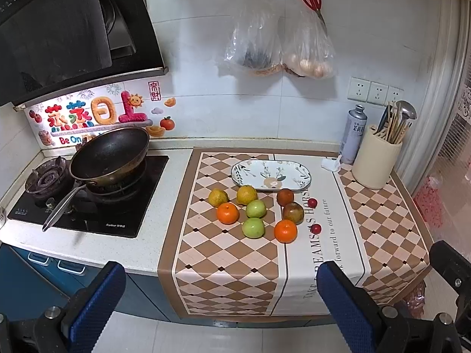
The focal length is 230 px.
### How long is the empty oval patterned plate @ (271, 174), measured along its longest visible side?
around 287 millimeters

### how far away is the empty oval patterned plate @ (271, 174) from the camera in this shot
Close to 813 millimeters.

### Checking: how far is the black wok @ (109, 156) from my camera right now?
About 823 millimeters.

### Looking at this photo, is the stove @ (127, 210) or the checkered cloth @ (226, 262) farther from where the picture was taken?
It would be the stove.

### Tell me the distance between the brownish apple @ (293, 211) and the empty oval patterned plate @ (271, 174).
I'd say 218 millimeters.

### Compare the depth of the spray can @ (352, 134) and the brownish apple @ (293, 211); which is closer to the camera?
The brownish apple is in front.

